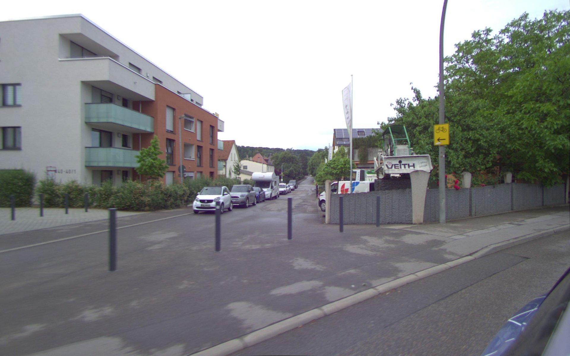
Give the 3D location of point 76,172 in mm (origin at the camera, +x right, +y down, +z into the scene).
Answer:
(-13635, -149, 19662)

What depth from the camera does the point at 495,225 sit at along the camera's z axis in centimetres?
857

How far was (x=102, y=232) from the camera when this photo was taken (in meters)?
9.59

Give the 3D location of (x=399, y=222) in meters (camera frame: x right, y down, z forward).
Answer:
(3.93, 1.52, 9.82)

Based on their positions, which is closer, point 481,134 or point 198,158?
point 481,134

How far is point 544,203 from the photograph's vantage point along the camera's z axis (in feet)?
49.0

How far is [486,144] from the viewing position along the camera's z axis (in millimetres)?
12705

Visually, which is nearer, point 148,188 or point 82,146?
point 148,188

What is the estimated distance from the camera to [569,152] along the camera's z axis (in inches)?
572

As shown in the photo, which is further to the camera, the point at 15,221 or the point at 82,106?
the point at 82,106

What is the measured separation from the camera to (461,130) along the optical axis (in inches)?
520

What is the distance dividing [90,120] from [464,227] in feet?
72.7

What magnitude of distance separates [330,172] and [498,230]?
8.04m

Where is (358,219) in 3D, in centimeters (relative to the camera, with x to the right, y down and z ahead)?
(291, 165, 1114)

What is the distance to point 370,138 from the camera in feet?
105

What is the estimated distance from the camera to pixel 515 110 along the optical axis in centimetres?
1592

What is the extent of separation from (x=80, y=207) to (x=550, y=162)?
2316 centimetres

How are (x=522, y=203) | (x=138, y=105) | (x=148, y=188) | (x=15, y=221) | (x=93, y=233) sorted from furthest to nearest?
(x=138, y=105), (x=148, y=188), (x=522, y=203), (x=15, y=221), (x=93, y=233)

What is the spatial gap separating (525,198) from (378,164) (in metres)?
7.48

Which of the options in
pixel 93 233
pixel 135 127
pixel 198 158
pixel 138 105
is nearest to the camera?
pixel 93 233

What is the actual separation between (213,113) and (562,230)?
1444 inches

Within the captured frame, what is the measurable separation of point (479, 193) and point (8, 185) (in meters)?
23.9

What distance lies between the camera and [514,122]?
13.5 meters
